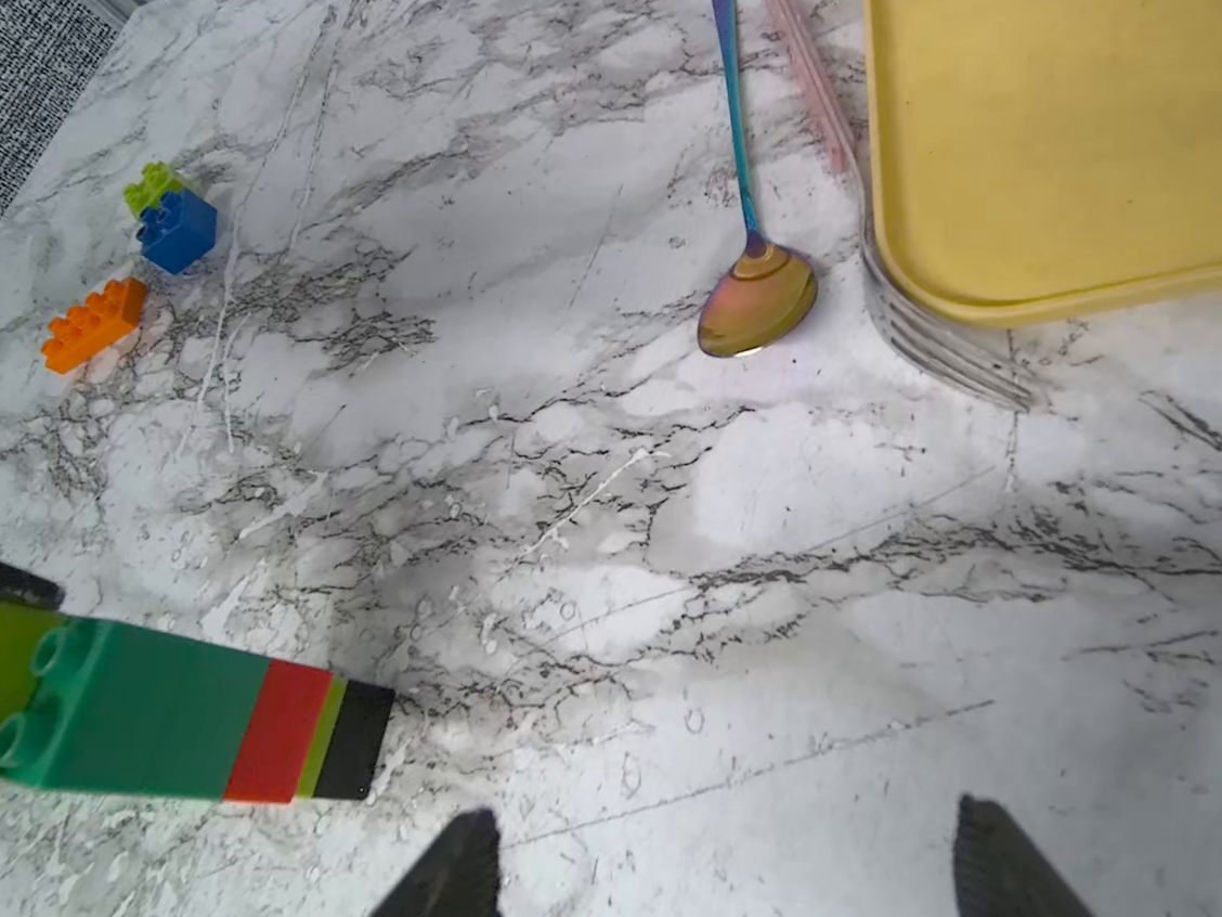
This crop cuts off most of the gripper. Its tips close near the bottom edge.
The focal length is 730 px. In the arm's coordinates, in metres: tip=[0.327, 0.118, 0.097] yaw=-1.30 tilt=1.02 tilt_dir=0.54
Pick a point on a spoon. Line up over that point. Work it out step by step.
Spoon: at (763, 298)
Spot straight below the gripper: (874, 865)
Gap right in the image ≈ -0.016 m
Gap up in the image ≈ 0.141 m
Image right, in the arm's axes = (cos(yaw), sin(yaw)) = (cos(-1.30), sin(-1.30)) = (0.267, -0.964)
Image up, in the arm's axes = (-sin(yaw), cos(yaw)) = (0.964, 0.267)
Move = gap right * image right + gap up * image up = -0.016 * (0.267, -0.964) + 0.141 * (0.964, 0.267) = (0.132, 0.053) m
Goal = tip + move = (0.327, 0.118) + (0.132, 0.053) = (0.459, 0.171) m
Distance to move = sqrt(0.132^2 + 0.053^2) = 0.142 m
Lined up to begin with (within 0.02 m)? 0.142 >= 0.02, so no
